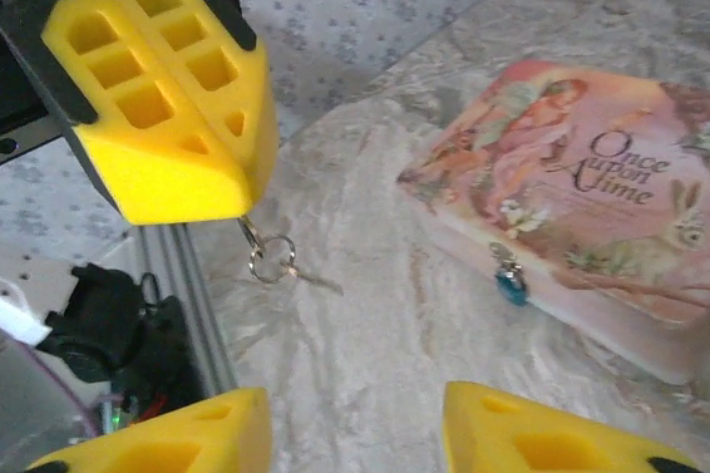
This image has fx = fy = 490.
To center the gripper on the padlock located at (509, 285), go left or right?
right

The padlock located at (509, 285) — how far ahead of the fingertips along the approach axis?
0.240 m

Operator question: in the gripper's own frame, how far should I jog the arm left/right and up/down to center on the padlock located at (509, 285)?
right: 0.118 m, then down: 0.126 m

